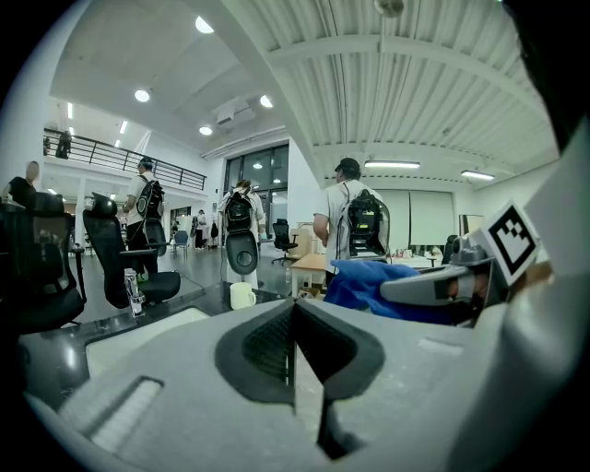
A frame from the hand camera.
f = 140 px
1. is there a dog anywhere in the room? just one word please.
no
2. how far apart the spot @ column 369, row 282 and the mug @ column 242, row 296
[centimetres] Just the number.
48
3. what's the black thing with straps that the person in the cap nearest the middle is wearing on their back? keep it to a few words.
a backpack
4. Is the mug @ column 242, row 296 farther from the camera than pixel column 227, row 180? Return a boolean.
False
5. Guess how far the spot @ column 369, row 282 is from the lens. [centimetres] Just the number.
15
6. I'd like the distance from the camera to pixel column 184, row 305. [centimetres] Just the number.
46
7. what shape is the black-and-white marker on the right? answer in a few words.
square, tilted on its corner
